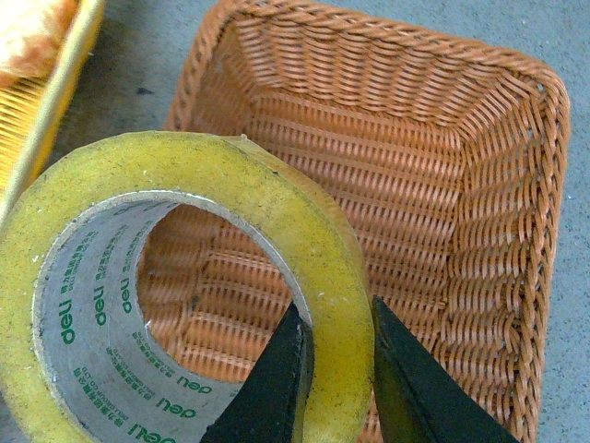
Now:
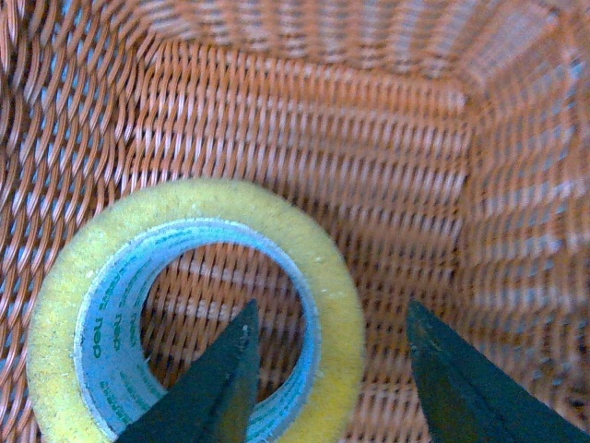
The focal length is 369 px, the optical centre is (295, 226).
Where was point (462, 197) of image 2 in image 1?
[456, 207]
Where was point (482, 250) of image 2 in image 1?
[468, 241]
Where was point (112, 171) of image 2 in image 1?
hidden
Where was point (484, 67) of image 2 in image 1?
[475, 124]
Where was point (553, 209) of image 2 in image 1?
[513, 216]
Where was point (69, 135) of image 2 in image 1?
hidden
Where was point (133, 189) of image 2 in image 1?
hidden
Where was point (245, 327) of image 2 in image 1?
on the gripper
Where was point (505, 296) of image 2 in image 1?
[481, 269]
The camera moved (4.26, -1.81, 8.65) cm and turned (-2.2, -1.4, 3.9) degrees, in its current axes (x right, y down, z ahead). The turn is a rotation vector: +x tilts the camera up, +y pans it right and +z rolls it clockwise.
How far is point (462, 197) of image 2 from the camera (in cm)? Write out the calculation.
In image 1: (456, 207)
Lens distortion: small
With the camera's turn undone = (456, 207) rotated by (2.2, 1.4, -3.9) degrees = (465, 181)
Shift in y = 181 - 197 = -16 px
Pixels from centre = 181 - 226 = -45 px
Depth = (focal length · move down - pixels from centre · move ahead) / shift = (369 · (-1.81) - (-45) · 8.65) / (-16) = (-667.89 - (-389.25)) / (-16) = -278.64 / (-16) = 17.4 cm
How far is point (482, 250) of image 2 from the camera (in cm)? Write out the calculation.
In image 1: (468, 241)
Lens distortion: small
With the camera's turn undone = (468, 241) rotated by (2.2, 1.4, -3.9) degrees = (479, 215)
Shift in y = 215 - 250 = -35 px
Pixels from centre = 215 - 226 = -11 px
Depth = (focal length · move down - pixels from centre · move ahead) / shift = (369 · (-1.81) - (-11) · 8.65) / (-35) = (-667.89 - (-95.15)) / (-35) = -572.74 / (-35) = 16.4 cm
